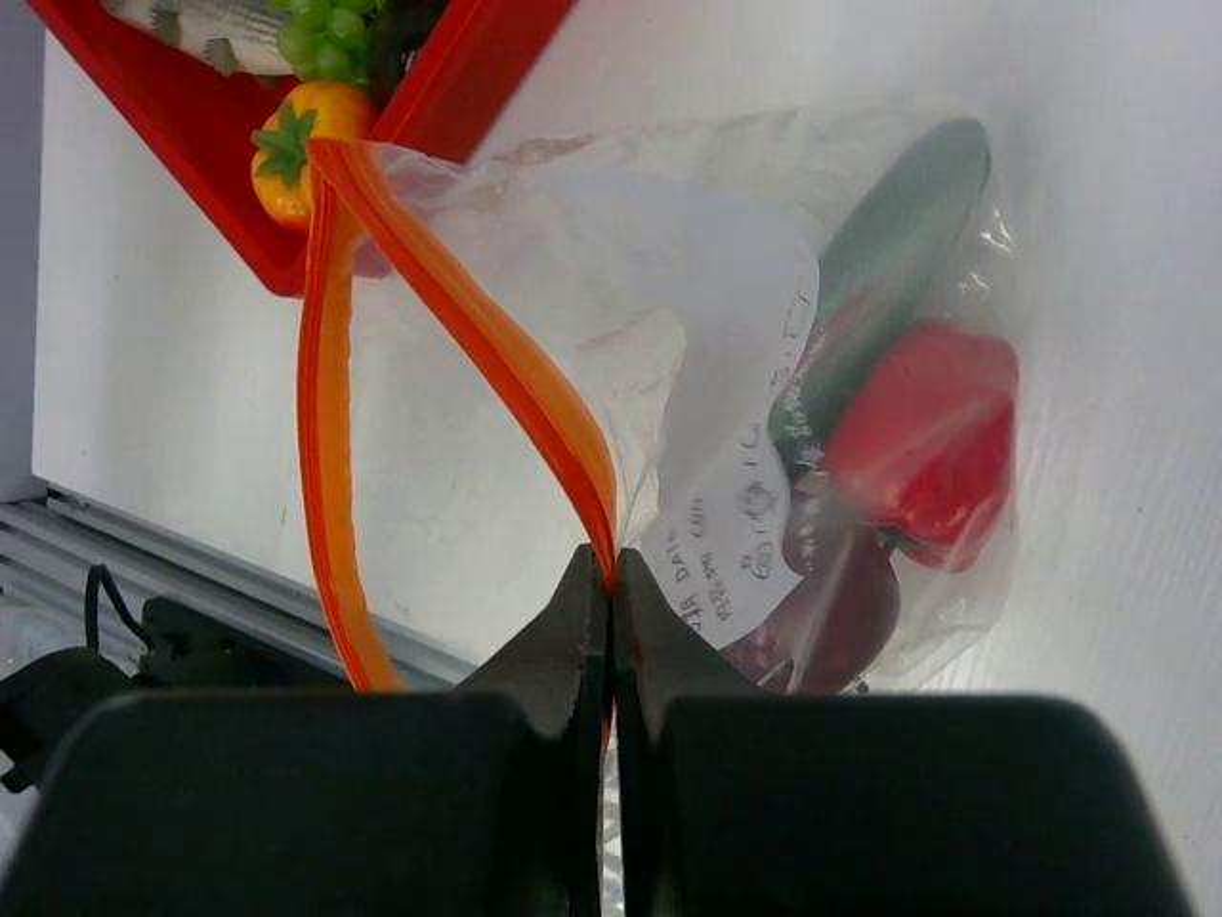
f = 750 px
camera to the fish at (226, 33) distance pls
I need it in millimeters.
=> 422
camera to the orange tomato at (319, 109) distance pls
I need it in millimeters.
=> 364
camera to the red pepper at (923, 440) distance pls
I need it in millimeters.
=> 292
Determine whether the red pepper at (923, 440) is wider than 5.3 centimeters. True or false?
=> True
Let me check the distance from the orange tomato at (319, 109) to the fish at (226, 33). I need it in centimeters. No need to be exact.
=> 12
